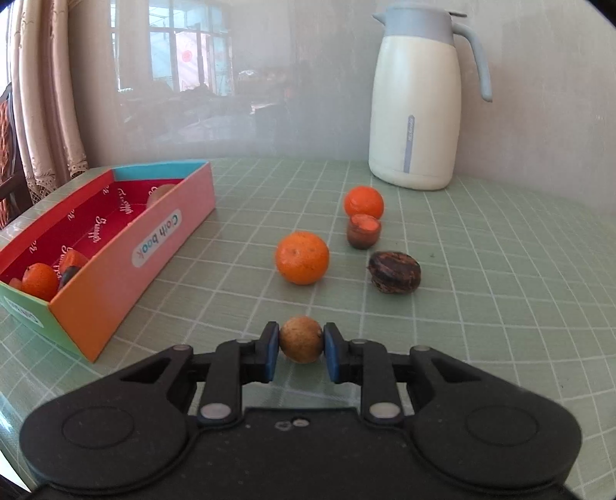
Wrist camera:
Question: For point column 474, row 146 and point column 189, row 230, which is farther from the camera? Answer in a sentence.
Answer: Of the pair point column 474, row 146 and point column 189, row 230, the one farther out is point column 474, row 146.

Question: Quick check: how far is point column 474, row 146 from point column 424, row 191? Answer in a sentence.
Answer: The distance separating point column 474, row 146 and point column 424, row 191 is roughly 16.9 cm.

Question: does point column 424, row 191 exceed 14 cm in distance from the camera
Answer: yes

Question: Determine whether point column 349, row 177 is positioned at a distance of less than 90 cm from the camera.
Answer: yes

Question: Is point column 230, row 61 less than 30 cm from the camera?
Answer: no

